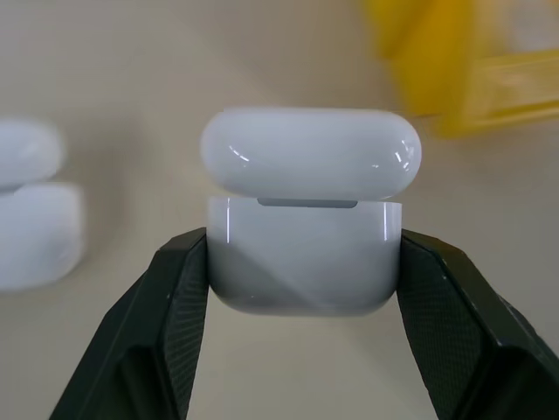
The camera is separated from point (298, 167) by 0.079 metres.
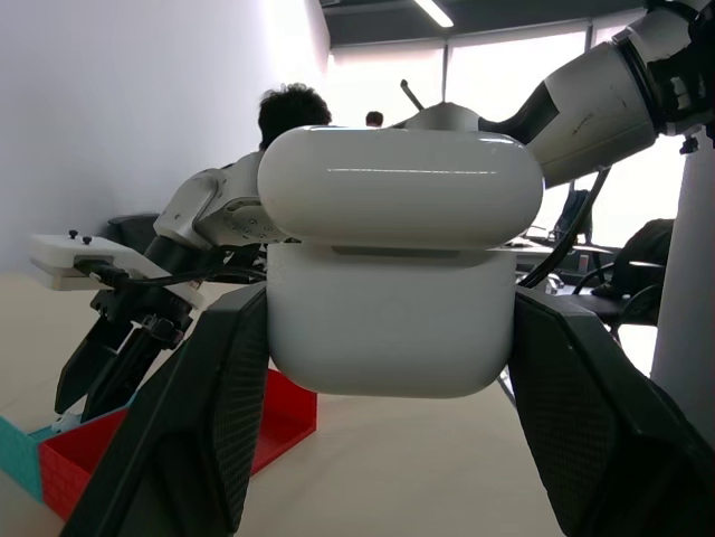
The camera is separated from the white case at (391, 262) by 0.083 metres.
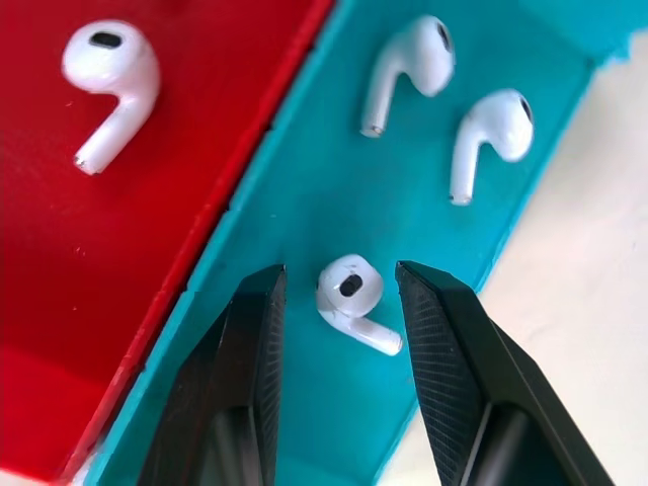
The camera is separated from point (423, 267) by 0.094 metres.
